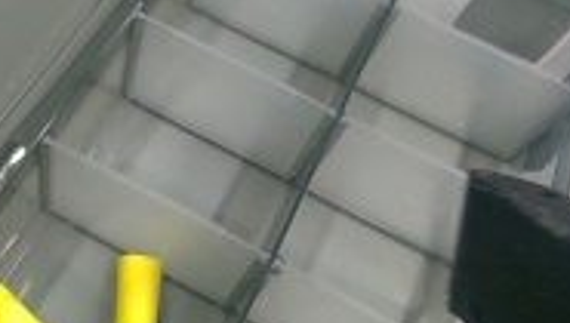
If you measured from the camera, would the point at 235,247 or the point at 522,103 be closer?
the point at 235,247
